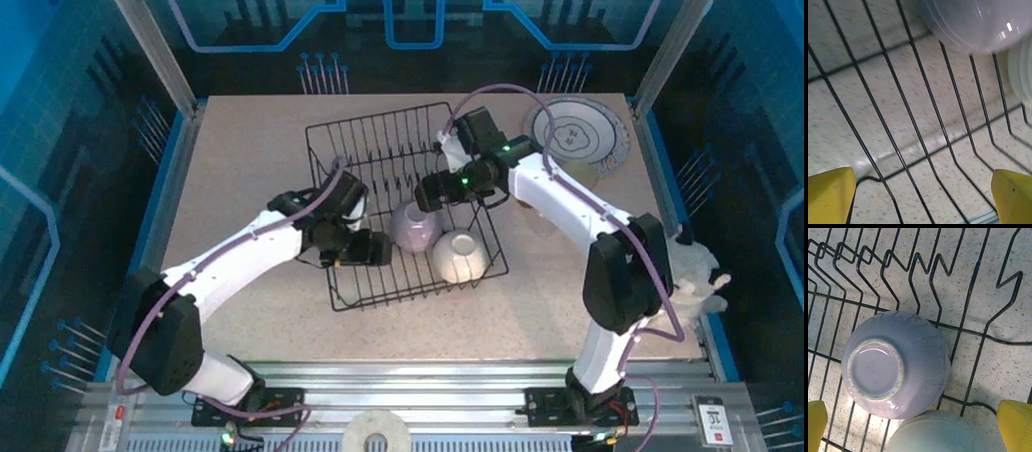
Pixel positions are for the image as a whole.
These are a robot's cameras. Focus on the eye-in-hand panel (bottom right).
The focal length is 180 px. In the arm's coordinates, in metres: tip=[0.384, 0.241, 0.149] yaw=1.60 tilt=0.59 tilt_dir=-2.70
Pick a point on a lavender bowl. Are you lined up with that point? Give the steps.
Lavender bowl: pixel (898, 363)
Where the gripper would land: (929, 389)
Offset right in the image ≈ -0.021 m
Offset up in the image ≈ 0.022 m
Image right, in the arm's axes = (cos(yaw), sin(yaw)) = (cos(1.60), sin(1.60)) = (-0.029, 1.000)
Image up, in the arm's axes = (-sin(yaw), cos(yaw)) = (-1.000, -0.029)
Move = offset right × image right + offset up × image up = -0.021 × (-0.029, 1.000) + 0.022 × (-1.000, -0.029) = (-0.021, -0.022) m
New position = tip + move = (0.384, 0.241) + (-0.021, -0.022) = (0.363, 0.219) m
Length of the move = √((-0.021)² + (-0.022)²) = 0.030 m
Lined up (within 0.02 m)? 0.030 ≥ 0.02, so no
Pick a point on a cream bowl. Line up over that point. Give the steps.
Cream bowl: pixel (945, 433)
Where the gripper would land: (929, 389)
Offset right in the image ≈ 0.011 m
Offset up in the image ≈ -0.038 m
Image right, in the arm's axes = (cos(yaw), sin(yaw)) = (cos(1.60), sin(1.60)) = (-0.029, 1.000)
Image up, in the arm's axes = (-sin(yaw), cos(yaw)) = (-1.000, -0.029)
Move = offset right × image right + offset up × image up = 0.011 × (-0.029, 1.000) + (-0.038) × (-1.000, -0.029) = (0.038, 0.012) m
New position = tip + move = (0.384, 0.241) + (0.038, 0.012) = (0.422, 0.253) m
Length of the move = √(0.038² + 0.012²) = 0.040 m
Already lined up (within 0.02 m)? 0.040 ≥ 0.02, so no
